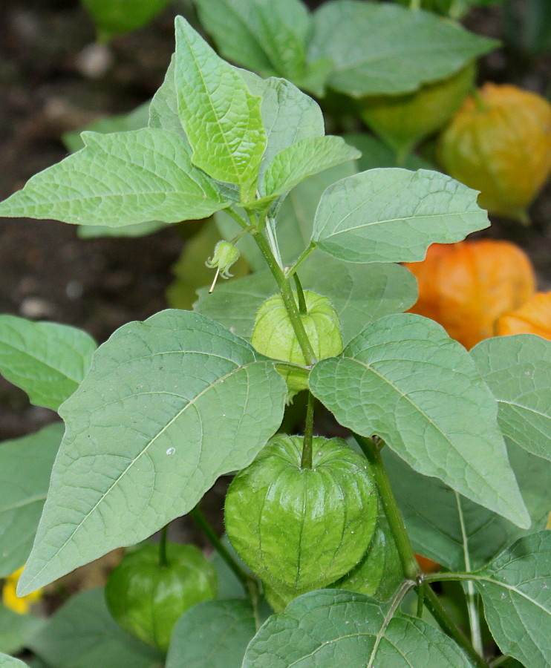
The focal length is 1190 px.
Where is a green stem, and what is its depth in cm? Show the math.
Pixel: (389, 505)
Endpoints: (364, 436), (414, 579)
Size in the image = √((414 - 364)² + (579 - 436)²) = 151 px
True size ≈ 4.9 cm
Depth = focal length · true size / size in the image = 1190 · 4.9 / 151 = 38.6 cm
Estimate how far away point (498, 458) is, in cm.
32.4
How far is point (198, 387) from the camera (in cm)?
34.8
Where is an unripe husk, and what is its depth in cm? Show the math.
Pixel: (301, 514)
Endpoints: (266, 593), (341, 439)
Size in the image = √((341 - 266)² + (593 - 439)²) = 171 px
True size ≈ 5.3 cm
Depth = focal length · true size / size in the image = 1190 · 5.3 / 171 = 36.9 cm
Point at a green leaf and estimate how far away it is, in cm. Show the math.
Pixel: (151, 435)
Endpoints: (19, 586), (240, 339)
Size in the image = √((240 - 19)² + (586 - 339)²) = 331 px
True size ≈ 9.4 cm
Depth = focal length · true size / size in the image = 1190 · 9.4 / 331 = 33.8 cm
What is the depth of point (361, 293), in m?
0.442
